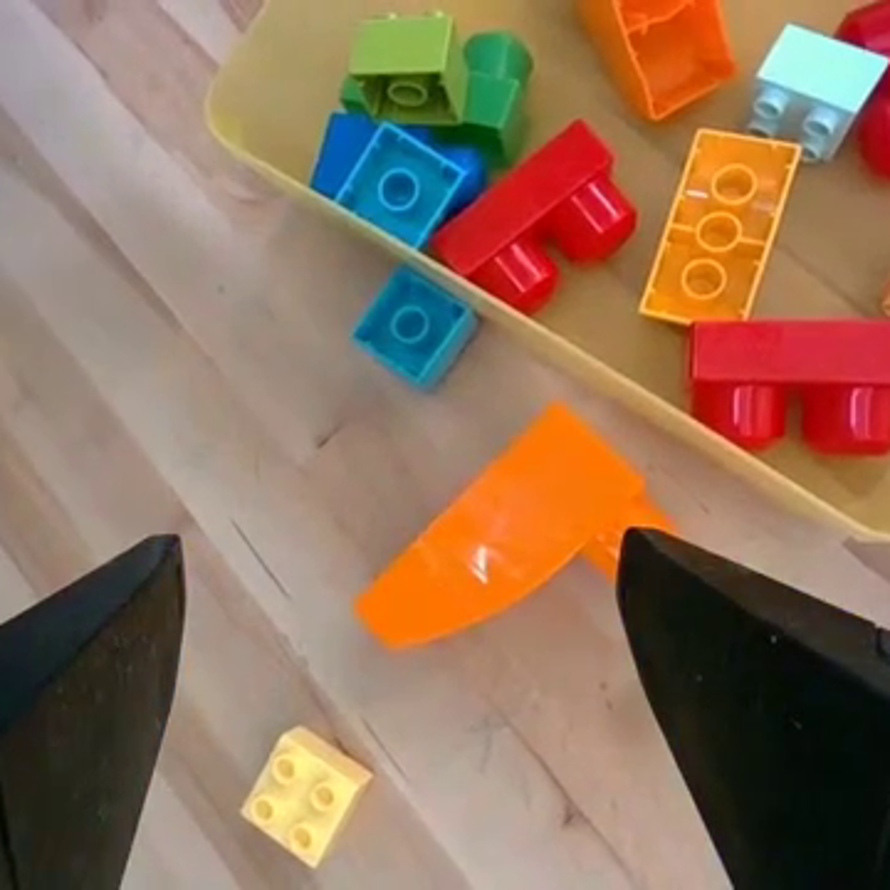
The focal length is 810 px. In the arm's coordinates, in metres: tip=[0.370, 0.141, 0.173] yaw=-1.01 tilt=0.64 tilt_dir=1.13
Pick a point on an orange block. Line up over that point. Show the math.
Orange block: at (555, 503)
Going straight down, the gripper lands at: (575, 579)
Error right in the picture ~ -0.002 m
Error up in the picture ~ 0.024 m
Picture right, in the arm's axes = (cos(yaw), sin(yaw)) = (cos(-1.01), sin(-1.01)) = (0.532, -0.847)
Picture up, in the arm's axes = (-sin(yaw), cos(yaw)) = (0.847, 0.532)
Move = error right * picture right + error up * picture up = -0.002 * (0.532, -0.847) + 0.024 * (0.847, 0.532) = (0.019, 0.014) m
Goal = tip + move = (0.370, 0.141) + (0.019, 0.014) = (0.389, 0.155) m
Distance to move = sqrt(0.019**2 + 0.014**2) = 0.024 m
Lined up before moving (within 0.02 m)? 0.024 >= 0.02, so no
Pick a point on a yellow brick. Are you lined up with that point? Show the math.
Yellow brick: at (302, 802)
Going straight down, the gripper lands at: (575, 579)
Error right in the picture ~ -0.089 m
Error up in the picture ~ -0.074 m
Picture right, in the arm's axes = (cos(yaw), sin(yaw)) = (cos(-1.01), sin(-1.01)) = (0.532, -0.847)
Picture up, in the arm's axes = (-sin(yaw), cos(yaw)) = (0.847, 0.532)
Move = error right * picture right + error up * picture up = -0.089 * (0.532, -0.847) + (-0.074) * (0.847, 0.532) = (-0.110, 0.036) m
Goal = tip + move = (0.370, 0.141) + (-0.110, 0.036) = (0.260, 0.177) m
Distance to move = sqrt((-0.110)**2 + 0.036**2) = 0.116 m
Lined up (within 0.02 m)? 0.116 >= 0.02, so no
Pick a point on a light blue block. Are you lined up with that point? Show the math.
Light blue block: at (819, 77)
Going straight down, the gripper lands at: (575, 579)
Error right in the picture ~ 0.083 m
Error up in the picture ~ 0.149 m
Picture right, in the arm's axes = (cos(yaw), sin(yaw)) = (cos(-1.01), sin(-1.01)) = (0.532, -0.847)
Picture up, in the arm's axes = (-sin(yaw), cos(yaw)) = (0.847, 0.532)
Move = error right * picture right + error up * picture up = 0.083 * (0.532, -0.847) + 0.149 * (0.847, 0.532) = (0.170, 0.009) m
Goal = tip + move = (0.370, 0.141) + (0.170, 0.009) = (0.540, 0.150) m
Distance to move = sqrt(0.170**2 + 0.009**2) = 0.170 m
Lined up (within 0.02 m)? 0.170 >= 0.02, so no
